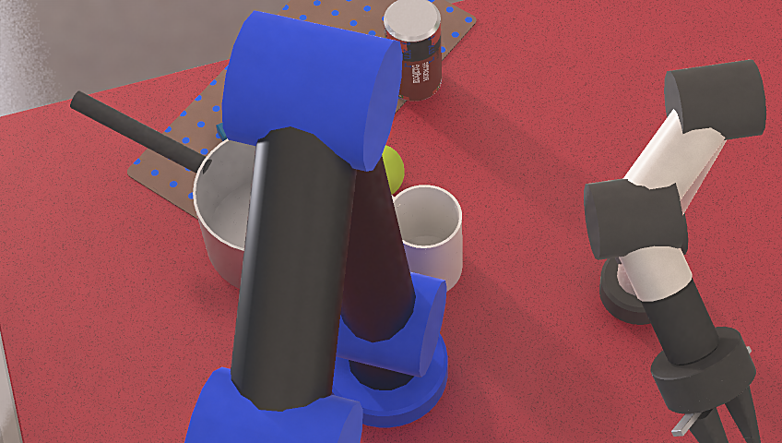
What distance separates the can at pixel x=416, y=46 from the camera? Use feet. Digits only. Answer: 7.0
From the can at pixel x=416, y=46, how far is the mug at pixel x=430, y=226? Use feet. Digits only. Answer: 0.7
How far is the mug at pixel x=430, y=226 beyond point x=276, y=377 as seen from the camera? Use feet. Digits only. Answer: 2.3
